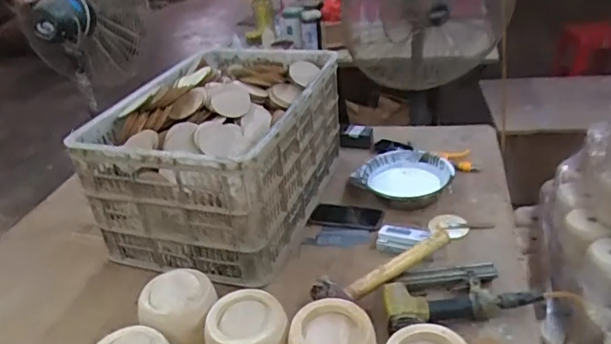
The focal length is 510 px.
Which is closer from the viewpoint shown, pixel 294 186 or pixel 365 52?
pixel 294 186

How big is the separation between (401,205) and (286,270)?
297 mm

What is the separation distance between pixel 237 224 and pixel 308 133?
0.284 meters

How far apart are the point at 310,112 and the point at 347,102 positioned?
94.6 cm

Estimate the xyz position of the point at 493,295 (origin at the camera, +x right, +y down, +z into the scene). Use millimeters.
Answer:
(318, 209, 865)

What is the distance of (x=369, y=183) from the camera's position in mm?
1177

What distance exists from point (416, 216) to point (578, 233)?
452 mm

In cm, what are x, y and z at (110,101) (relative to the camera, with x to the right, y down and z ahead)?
(-61.4, -22.2, 161.1)

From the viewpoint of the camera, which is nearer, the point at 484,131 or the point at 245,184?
the point at 245,184

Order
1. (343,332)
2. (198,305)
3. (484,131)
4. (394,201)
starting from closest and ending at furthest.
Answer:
(343,332)
(198,305)
(394,201)
(484,131)

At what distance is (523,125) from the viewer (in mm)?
1988

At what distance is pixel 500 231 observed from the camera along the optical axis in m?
1.048

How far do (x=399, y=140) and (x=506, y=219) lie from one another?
0.376m

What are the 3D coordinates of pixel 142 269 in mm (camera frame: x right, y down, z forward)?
(-332, 198, 1040)

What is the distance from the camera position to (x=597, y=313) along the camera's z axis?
1215 mm

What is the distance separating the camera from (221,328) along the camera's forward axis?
0.764 m

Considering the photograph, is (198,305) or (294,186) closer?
(198,305)

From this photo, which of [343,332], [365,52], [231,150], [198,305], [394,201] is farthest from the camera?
[365,52]

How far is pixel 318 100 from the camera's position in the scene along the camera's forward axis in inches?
43.11

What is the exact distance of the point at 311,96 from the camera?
105.2 cm

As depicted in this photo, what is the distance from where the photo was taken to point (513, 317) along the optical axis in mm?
858

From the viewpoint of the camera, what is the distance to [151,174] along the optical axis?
91.9 cm

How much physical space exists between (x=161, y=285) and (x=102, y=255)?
0.986 ft
